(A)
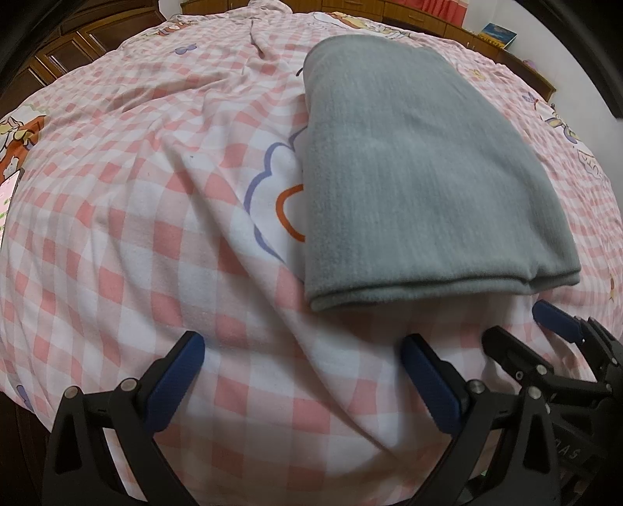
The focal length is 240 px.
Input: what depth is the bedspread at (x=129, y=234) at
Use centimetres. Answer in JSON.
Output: {"answer_cm": 10}
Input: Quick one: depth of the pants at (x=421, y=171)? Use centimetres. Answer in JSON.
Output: {"answer_cm": 8}
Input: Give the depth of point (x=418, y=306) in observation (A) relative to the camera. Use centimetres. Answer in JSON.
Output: {"answer_cm": 10}
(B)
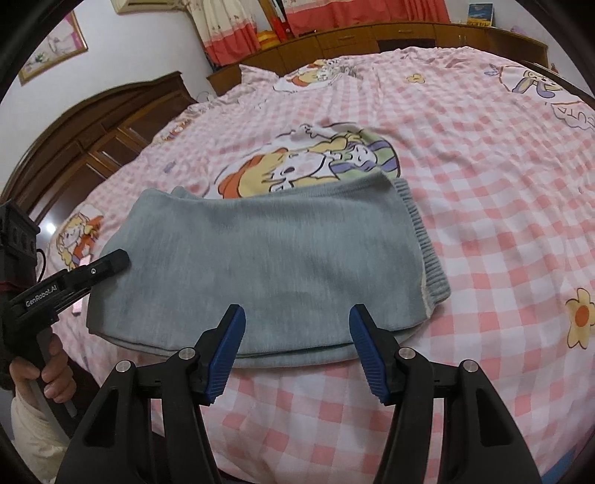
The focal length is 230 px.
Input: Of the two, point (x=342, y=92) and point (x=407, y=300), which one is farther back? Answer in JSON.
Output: {"answer": "point (x=342, y=92)"}
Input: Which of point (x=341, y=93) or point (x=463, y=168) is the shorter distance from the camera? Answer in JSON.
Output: {"answer": "point (x=463, y=168)"}
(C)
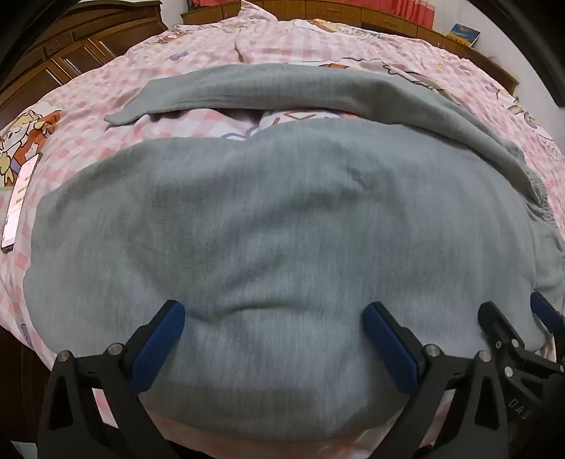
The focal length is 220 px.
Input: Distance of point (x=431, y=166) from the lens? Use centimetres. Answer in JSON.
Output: {"answer_cm": 11}
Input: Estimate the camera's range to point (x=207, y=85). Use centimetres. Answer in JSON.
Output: {"answer_cm": 16}
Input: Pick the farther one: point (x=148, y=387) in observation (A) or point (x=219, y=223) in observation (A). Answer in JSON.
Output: {"answer": "point (x=219, y=223) in observation (A)"}
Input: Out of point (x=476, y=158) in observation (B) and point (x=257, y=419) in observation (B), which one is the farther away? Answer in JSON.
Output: {"answer": "point (x=476, y=158) in observation (B)"}
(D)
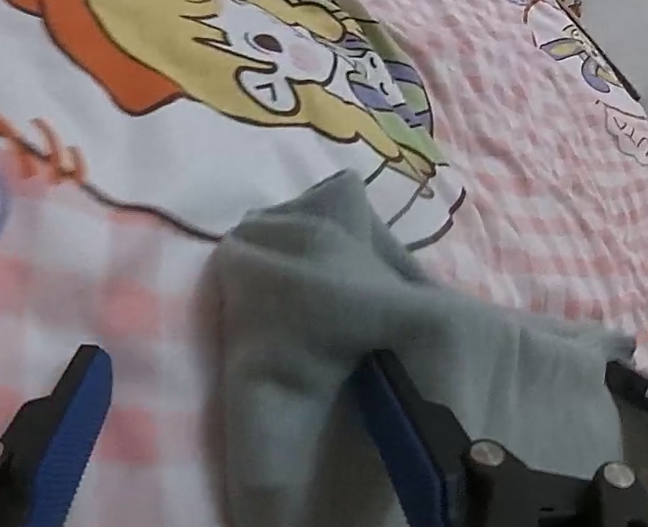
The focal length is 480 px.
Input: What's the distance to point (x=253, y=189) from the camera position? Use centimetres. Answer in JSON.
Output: {"answer_cm": 17}
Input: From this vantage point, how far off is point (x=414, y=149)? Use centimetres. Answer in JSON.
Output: {"answer_cm": 26}
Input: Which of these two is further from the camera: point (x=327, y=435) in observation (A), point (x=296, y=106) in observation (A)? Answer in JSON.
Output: {"answer": "point (x=296, y=106) in observation (A)"}
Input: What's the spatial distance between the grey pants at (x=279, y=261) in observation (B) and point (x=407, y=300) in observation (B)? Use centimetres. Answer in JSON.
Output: {"answer_cm": 10}
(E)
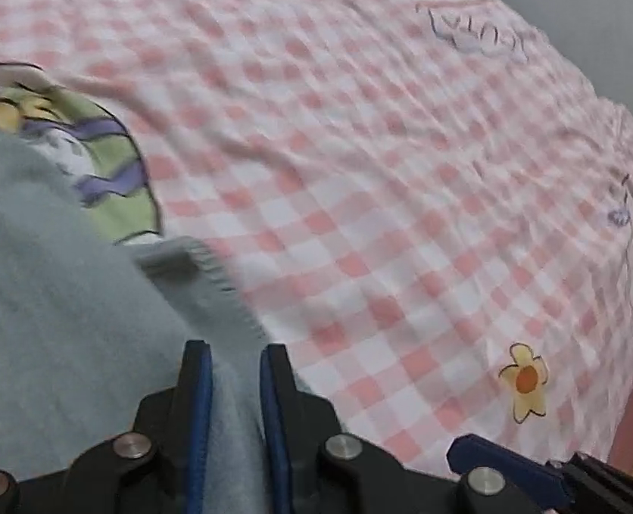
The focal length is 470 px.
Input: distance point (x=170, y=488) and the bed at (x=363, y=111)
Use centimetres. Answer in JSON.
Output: {"answer_cm": 35}
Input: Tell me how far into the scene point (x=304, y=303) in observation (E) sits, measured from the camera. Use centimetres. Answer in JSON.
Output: {"answer_cm": 25}
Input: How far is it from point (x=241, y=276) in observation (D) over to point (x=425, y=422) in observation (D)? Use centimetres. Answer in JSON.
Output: {"answer_cm": 6}
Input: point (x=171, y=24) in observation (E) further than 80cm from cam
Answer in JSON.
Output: {"answer": false}
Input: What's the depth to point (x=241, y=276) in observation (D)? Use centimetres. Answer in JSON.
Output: {"answer_cm": 13}
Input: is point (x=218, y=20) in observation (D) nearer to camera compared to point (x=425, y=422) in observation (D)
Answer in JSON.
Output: {"answer": false}
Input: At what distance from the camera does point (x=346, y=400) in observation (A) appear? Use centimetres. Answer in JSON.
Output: {"answer_cm": 8}
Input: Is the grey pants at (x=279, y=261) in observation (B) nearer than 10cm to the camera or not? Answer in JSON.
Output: {"answer": false}
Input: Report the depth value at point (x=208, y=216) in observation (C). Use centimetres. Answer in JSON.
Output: {"answer_cm": 10}
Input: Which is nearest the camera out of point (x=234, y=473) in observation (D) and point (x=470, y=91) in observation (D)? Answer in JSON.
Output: {"answer": "point (x=234, y=473) in observation (D)"}
